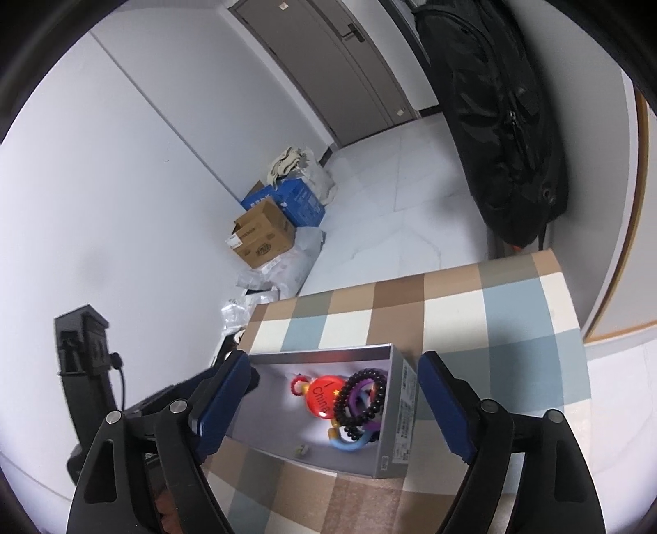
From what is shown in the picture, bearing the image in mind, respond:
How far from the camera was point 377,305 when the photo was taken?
0.289 m

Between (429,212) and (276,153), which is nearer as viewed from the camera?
(429,212)

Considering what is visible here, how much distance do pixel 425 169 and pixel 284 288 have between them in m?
0.990

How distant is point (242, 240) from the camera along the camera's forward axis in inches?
43.92

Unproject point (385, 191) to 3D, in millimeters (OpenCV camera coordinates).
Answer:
(272, -514, 1309)

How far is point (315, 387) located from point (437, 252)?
76.8cm

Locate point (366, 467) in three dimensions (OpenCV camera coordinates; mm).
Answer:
(26, 154, 173)

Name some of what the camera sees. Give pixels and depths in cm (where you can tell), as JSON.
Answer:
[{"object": "black bead bracelet", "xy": [361, 401]}, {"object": "grey box", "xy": [400, 405], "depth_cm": 16.3}]

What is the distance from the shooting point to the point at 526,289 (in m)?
0.190

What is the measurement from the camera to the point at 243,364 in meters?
0.099

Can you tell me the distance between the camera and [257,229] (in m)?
1.088

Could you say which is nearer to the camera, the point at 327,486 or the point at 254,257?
the point at 327,486

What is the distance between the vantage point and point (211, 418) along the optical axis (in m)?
0.065

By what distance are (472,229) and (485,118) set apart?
669 mm

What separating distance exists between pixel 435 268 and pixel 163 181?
1.223 metres

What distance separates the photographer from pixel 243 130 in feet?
4.487

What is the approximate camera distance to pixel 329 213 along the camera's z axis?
1.482m

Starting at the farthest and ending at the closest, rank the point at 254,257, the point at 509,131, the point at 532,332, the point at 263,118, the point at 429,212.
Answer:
the point at 263,118 → the point at 254,257 → the point at 429,212 → the point at 509,131 → the point at 532,332
